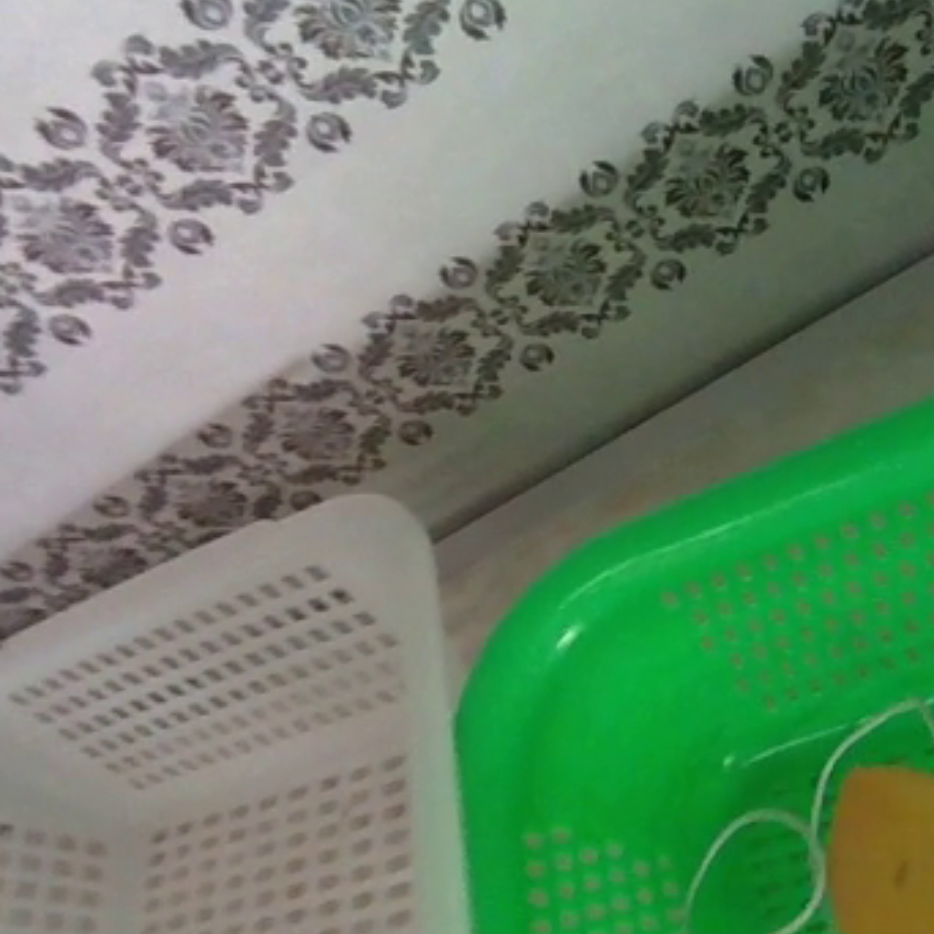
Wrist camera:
The left-right offset of the green basket at pixel (615, 651) with respect to the end effector is 61mm to the right.
